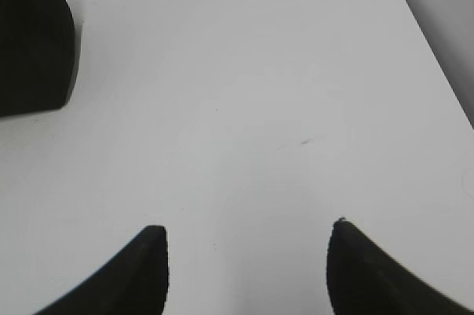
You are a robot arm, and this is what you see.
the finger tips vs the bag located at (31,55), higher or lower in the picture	lower
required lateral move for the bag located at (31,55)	left
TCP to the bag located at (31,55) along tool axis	0.232 m
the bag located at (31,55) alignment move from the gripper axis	0.172 m left; 0.031 m up
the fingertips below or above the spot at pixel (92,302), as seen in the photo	above
